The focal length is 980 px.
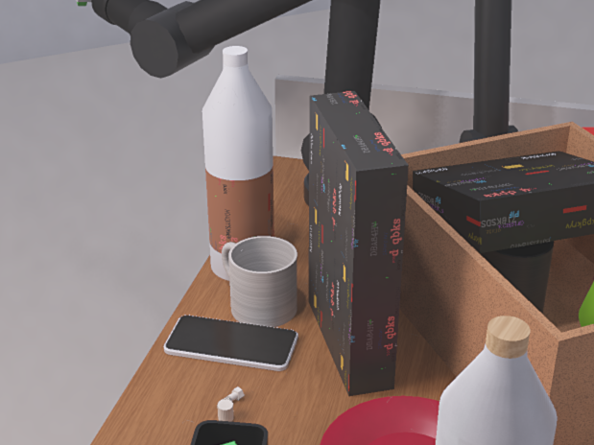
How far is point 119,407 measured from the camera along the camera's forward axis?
1.10 m

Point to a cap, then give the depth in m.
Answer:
(225, 410), 1.066 m

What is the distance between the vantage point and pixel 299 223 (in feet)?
4.72

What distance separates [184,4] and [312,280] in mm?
488

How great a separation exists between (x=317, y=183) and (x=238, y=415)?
0.917 ft

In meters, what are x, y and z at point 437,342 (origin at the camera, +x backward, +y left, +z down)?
(-1.173, -0.167, 0.144)

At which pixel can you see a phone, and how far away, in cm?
[232, 342], 118.4 cm

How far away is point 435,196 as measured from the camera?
119.8 cm

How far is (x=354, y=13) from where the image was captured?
4.291ft

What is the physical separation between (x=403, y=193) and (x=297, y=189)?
551 millimetres

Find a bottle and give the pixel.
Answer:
(237, 158)

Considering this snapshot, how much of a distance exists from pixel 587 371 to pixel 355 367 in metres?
0.25

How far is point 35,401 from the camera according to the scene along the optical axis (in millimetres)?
2421

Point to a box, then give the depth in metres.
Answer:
[530, 199], 1.125 metres

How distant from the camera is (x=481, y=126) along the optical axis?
1388 mm

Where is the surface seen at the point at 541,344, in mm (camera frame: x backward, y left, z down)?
(-955, -237, 119)

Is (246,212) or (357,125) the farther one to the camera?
(246,212)

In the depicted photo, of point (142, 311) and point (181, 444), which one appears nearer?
point (181, 444)

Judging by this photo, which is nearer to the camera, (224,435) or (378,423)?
(224,435)

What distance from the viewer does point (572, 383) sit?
0.96 m

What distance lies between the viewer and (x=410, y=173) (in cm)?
126.4
